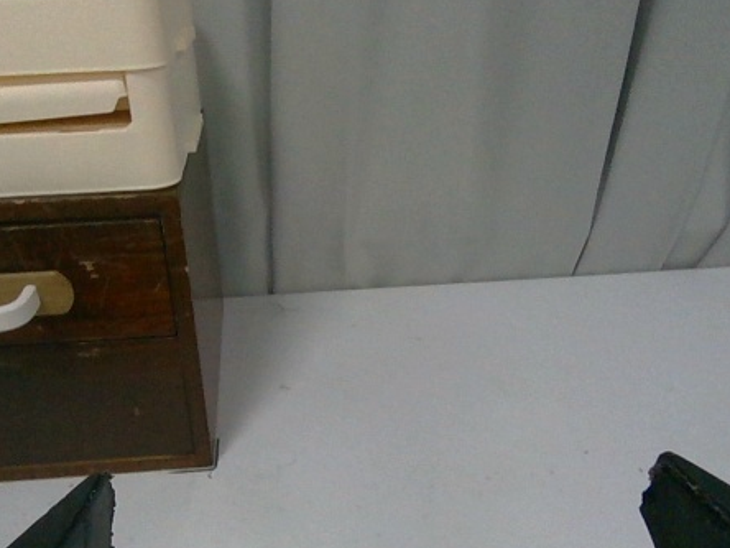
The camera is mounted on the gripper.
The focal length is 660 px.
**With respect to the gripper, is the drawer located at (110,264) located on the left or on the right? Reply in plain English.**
Left, that's it.

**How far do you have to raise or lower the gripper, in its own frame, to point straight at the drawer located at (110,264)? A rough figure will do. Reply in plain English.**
It's 0.09 m down.

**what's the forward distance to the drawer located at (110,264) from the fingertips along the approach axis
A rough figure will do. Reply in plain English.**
Roughly 0.29 m.

